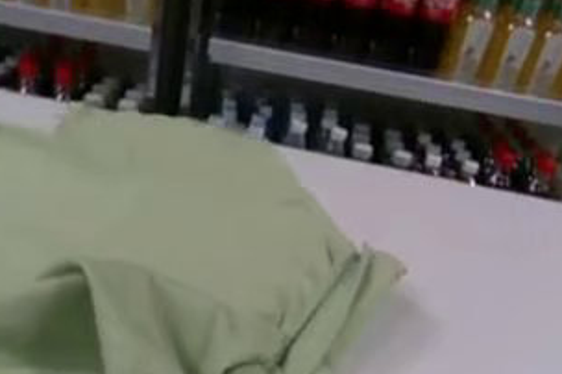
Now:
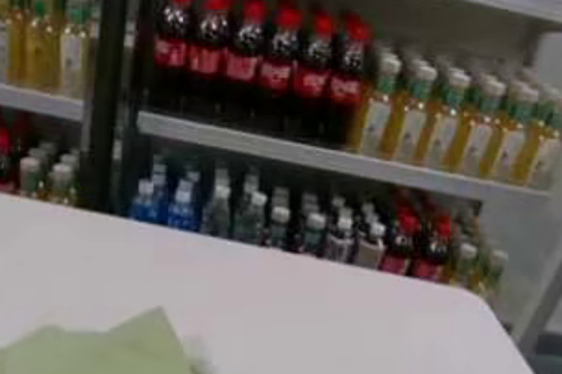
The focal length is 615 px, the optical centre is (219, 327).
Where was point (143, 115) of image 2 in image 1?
[214, 42]
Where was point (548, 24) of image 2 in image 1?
out of view
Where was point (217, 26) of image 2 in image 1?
out of view
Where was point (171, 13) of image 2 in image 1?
out of view
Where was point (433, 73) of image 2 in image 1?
out of view
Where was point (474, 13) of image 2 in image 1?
out of view
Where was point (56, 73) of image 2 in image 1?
out of view
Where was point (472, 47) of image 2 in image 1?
out of view
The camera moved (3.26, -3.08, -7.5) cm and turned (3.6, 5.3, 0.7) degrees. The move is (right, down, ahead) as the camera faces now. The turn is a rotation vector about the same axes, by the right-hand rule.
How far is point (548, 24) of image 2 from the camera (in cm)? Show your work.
Same point in image 1: out of view, so can't triangulate
Depth ≈ 141.6 cm
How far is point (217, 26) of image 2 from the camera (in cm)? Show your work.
Same point in image 1: out of view, so can't triangulate
Depth ≈ 117.8 cm
